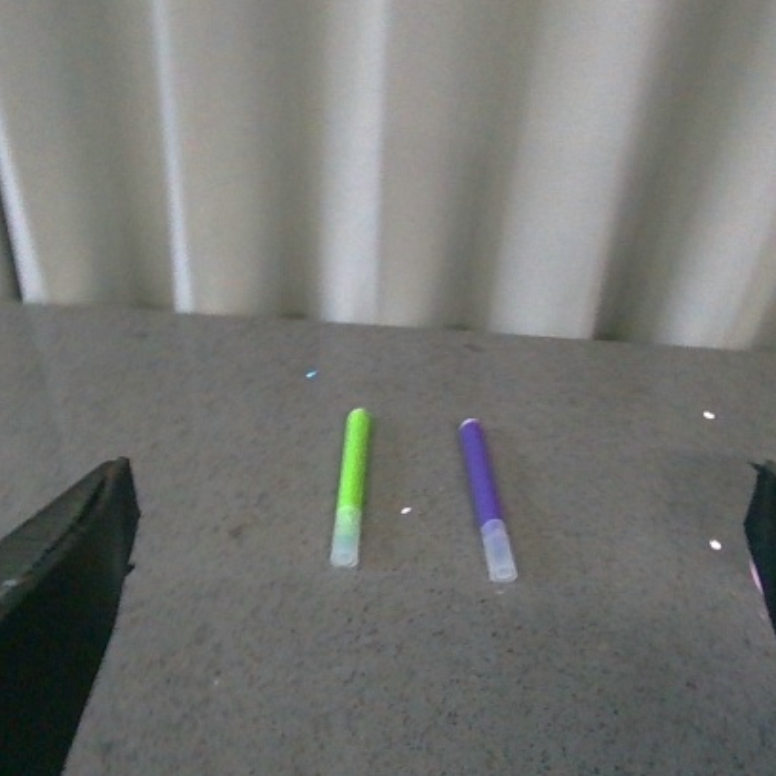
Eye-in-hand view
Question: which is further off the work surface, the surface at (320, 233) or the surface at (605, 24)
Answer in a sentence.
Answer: It's the surface at (605, 24).

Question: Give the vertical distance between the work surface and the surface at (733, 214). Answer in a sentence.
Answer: It's 0.127 m up.

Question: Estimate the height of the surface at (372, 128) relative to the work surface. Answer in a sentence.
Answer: Its height is 0.181 m.

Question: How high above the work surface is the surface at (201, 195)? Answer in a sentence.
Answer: Its height is 0.116 m.

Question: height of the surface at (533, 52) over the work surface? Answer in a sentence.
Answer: It's 0.240 m up.

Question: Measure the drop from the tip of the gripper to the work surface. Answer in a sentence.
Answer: The tips are 0.271 m up.

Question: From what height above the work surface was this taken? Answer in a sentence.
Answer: The camera is at 0.340 m.

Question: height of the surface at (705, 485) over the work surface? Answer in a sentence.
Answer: It's 0.000 m up.

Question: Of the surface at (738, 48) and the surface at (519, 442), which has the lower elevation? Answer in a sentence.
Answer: It's the surface at (519, 442).

